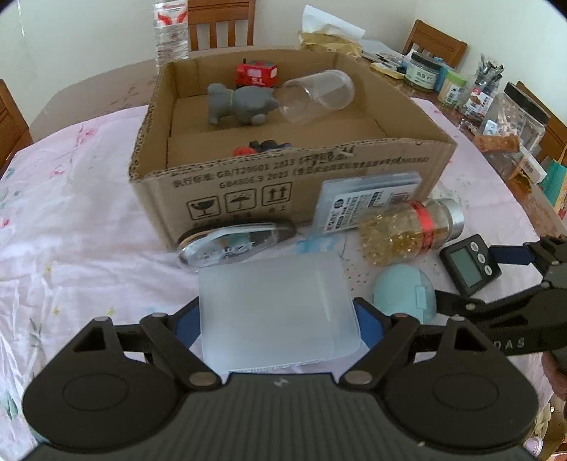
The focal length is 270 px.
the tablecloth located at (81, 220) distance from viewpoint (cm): 19.3
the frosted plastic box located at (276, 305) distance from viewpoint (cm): 12.7
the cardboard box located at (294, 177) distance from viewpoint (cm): 16.3
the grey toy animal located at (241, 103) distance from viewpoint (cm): 23.3
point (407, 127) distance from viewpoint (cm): 23.7
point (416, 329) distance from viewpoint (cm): 8.2
